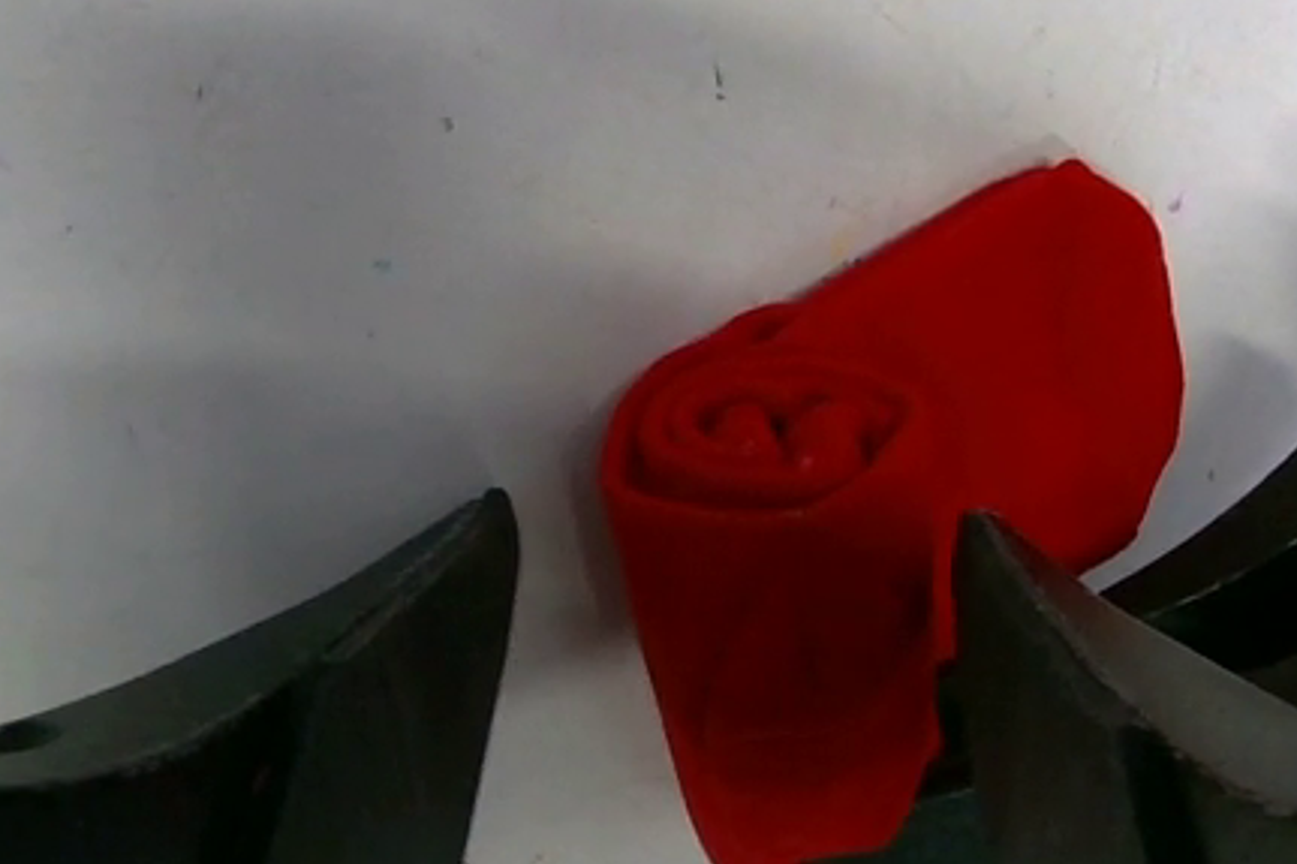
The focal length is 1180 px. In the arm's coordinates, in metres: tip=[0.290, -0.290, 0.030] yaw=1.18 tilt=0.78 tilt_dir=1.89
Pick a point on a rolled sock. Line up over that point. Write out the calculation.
Rolled sock: at (841, 501)
Spot straight below the gripper: (731, 529)
Gap right in the image ≈ 0.009 m
Gap up in the image ≈ 0.007 m
Image right, in the arm's axes = (cos(yaw), sin(yaw)) = (cos(1.18), sin(1.18)) = (0.381, 0.925)
Image up, in the arm's axes = (-sin(yaw), cos(yaw)) = (-0.925, 0.381)
Move = gap right × image right + gap up × image up = 0.009 × (0.381, 0.925) + 0.007 × (-0.925, 0.381) = (-0.003, 0.011) m
New position = tip + move = (0.290, -0.290) + (-0.003, 0.011) = (0.287, -0.279) m
Distance to move = √((-0.003)² + 0.011²) = 0.011 m
Lined up to begin with (within 0.02 m)? 0.011 < 0.02, so yes
